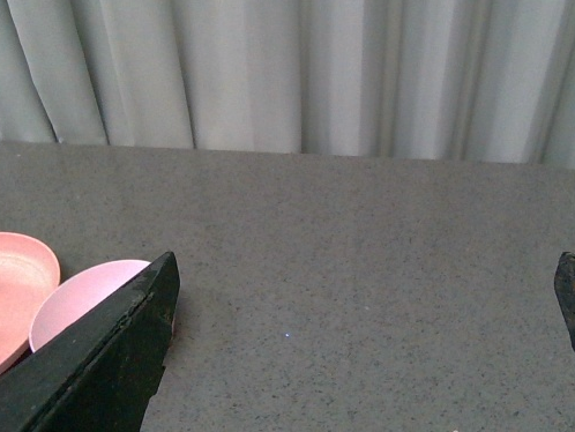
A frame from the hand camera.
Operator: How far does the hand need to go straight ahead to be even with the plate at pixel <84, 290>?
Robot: 9.5 inches.
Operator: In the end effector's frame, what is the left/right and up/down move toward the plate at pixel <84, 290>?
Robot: 9.3 inches to the left; 10.2 inches down.
